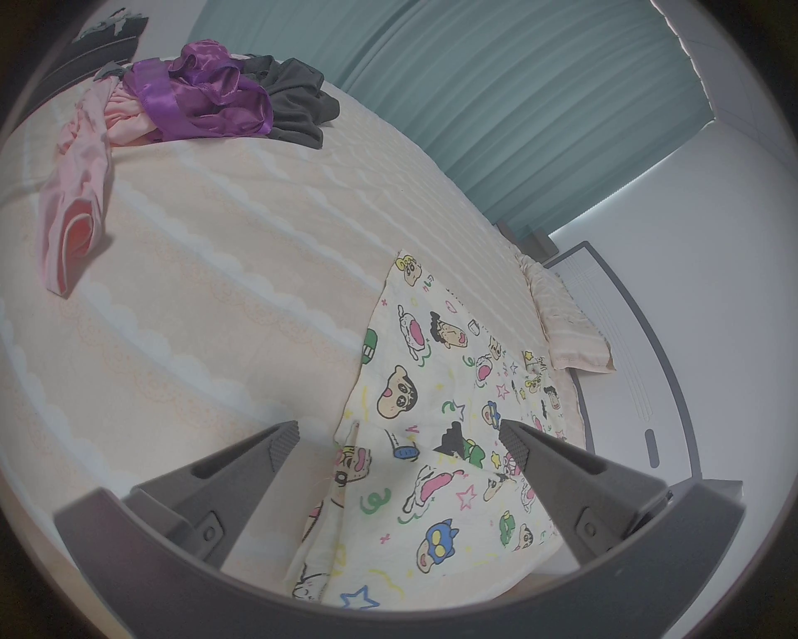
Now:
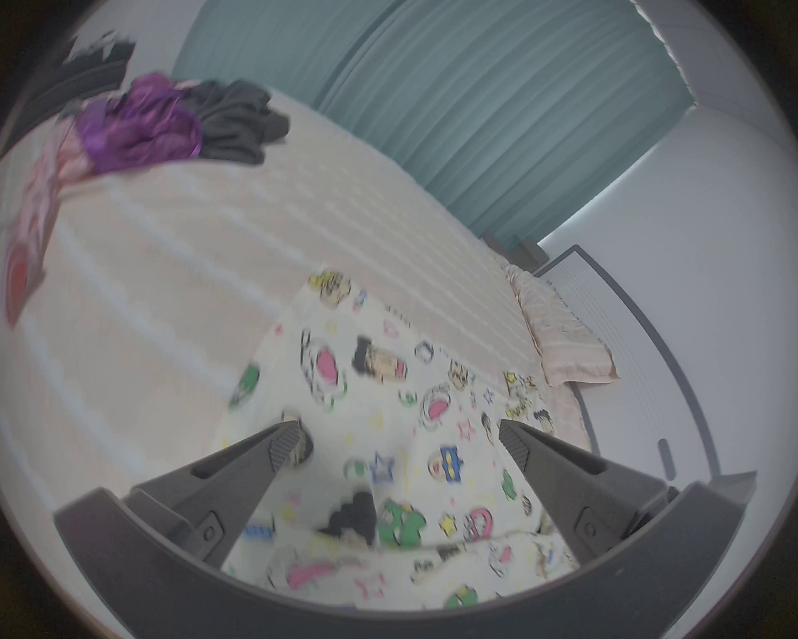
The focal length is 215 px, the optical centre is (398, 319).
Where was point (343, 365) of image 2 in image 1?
[426, 333]
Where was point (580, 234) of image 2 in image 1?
[590, 231]
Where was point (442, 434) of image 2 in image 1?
[488, 392]
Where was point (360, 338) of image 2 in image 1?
[432, 313]
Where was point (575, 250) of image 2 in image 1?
[584, 246]
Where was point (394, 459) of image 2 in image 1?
[464, 405]
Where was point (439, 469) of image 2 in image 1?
[488, 417]
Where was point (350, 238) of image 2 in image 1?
[408, 226]
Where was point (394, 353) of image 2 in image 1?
[455, 326]
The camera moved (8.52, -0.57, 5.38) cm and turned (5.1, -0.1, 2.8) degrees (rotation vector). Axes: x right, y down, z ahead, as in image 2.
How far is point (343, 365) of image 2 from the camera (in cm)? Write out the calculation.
Same point in image 1: (426, 333)
Lens distortion: small
Corrected for the turn = (426, 333) rotated by (-5.1, 0.1, -2.8) degrees = (428, 351)
Parallax in x = 428 - 343 = 85 px
Pixels from centre = 428 - 398 = 30 px
Depth = (focal length * move right - pixels from centre * move ahead) / parallax = (215 * 8.52 - 30 * 5.38) / 85 = (1831.8 - 161.4) / 85 = 1670.4 / 85 = 19.7 cm
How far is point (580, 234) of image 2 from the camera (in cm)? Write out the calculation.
Same point in image 1: (590, 231)
Lens distortion: too large to triangulate
Estimated depth ≈ 111.4 cm
